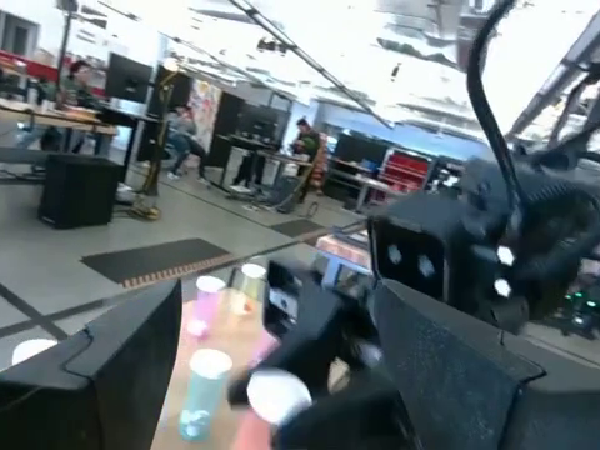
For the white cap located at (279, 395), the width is 0.025 meters.
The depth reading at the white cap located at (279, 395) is 0.172 meters.
